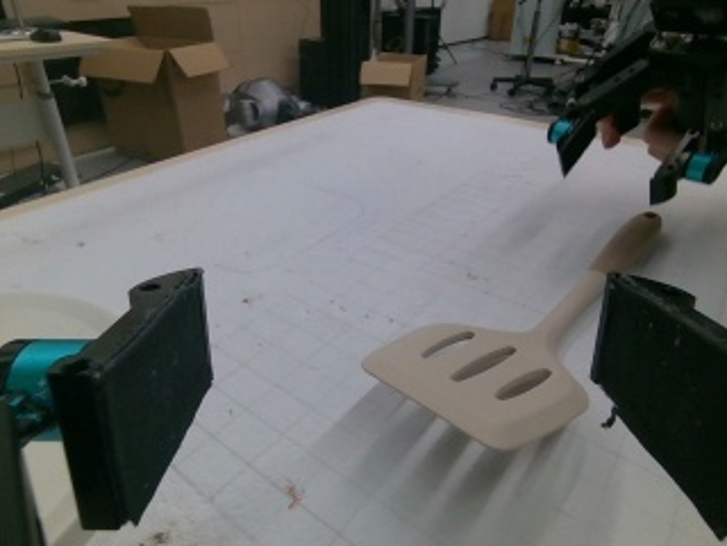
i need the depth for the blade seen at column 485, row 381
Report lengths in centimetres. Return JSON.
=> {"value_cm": 19.6}
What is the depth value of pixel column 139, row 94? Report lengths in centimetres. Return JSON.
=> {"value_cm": 217.5}
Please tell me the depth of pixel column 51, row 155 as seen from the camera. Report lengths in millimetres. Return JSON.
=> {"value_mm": 2162}
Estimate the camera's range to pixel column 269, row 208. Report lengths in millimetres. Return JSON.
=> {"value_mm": 417}
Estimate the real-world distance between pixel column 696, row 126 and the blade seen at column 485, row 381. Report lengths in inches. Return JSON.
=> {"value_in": 8.8}
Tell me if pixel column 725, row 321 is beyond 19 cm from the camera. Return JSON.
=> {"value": true}
